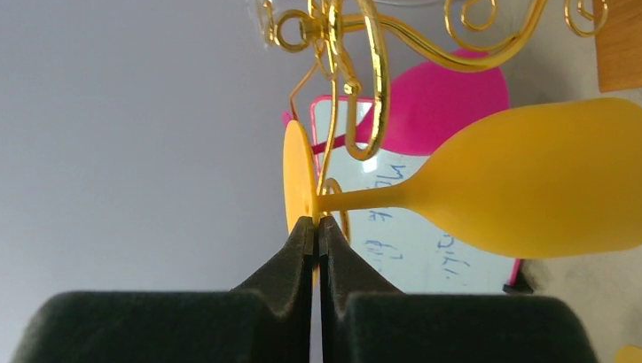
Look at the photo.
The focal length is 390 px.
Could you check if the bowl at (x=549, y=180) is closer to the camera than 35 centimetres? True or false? true
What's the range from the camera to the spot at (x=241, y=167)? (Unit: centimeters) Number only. 63.7
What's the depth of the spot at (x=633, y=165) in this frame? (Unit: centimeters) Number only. 15.3
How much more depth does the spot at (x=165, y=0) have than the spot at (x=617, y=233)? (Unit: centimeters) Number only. 31.9
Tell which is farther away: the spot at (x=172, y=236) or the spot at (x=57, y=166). spot at (x=172, y=236)
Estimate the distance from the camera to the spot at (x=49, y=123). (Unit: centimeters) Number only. 52.6
